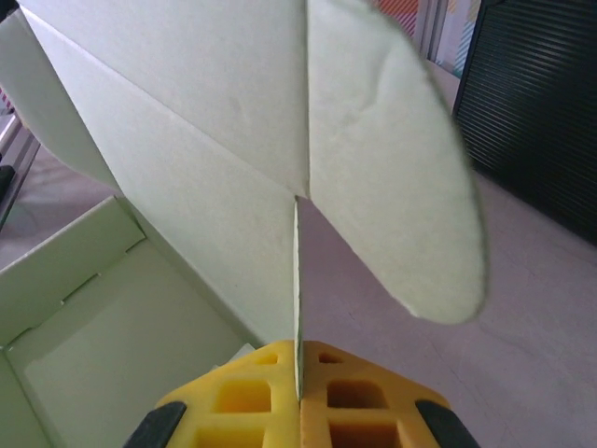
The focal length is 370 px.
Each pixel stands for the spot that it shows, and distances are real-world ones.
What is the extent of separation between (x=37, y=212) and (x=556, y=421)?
0.53 metres

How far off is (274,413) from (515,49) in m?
0.39

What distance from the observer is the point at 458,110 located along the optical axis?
1.388 feet

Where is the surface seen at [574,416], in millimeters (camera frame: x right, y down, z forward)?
(187, 128, 243)

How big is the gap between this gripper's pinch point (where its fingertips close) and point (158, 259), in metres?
0.16

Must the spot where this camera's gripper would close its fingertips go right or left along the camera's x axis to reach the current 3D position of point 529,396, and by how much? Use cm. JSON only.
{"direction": "right", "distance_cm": 16.3}

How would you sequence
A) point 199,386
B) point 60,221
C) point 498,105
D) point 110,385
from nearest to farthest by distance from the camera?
point 199,386, point 110,385, point 498,105, point 60,221

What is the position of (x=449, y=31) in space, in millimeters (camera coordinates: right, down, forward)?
(299, -375, 702)

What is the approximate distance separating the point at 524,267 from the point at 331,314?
18.7 cm

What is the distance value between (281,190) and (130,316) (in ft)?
0.59

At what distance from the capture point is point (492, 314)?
30.2cm

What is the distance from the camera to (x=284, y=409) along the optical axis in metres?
0.06

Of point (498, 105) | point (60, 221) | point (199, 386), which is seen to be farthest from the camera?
point (60, 221)

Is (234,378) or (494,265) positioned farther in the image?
(494,265)

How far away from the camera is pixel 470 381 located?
263 mm

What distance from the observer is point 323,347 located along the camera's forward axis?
0.09m

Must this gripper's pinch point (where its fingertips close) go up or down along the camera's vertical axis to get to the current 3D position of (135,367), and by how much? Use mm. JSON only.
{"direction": "down", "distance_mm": 42}

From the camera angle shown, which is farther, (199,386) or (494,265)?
(494,265)

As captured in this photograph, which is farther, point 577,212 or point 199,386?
point 577,212

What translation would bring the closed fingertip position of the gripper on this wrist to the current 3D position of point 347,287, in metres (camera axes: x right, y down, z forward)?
(0.046, 0.021, 0.236)

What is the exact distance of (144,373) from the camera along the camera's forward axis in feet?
0.64

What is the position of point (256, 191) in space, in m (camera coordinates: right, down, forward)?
(-0.008, -0.007, 0.077)

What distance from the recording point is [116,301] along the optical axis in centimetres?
21.6

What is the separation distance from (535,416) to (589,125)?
0.24 m

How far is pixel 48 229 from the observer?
406 mm

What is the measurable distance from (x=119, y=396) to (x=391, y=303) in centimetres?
21.5

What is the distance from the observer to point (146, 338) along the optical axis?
8.00 inches
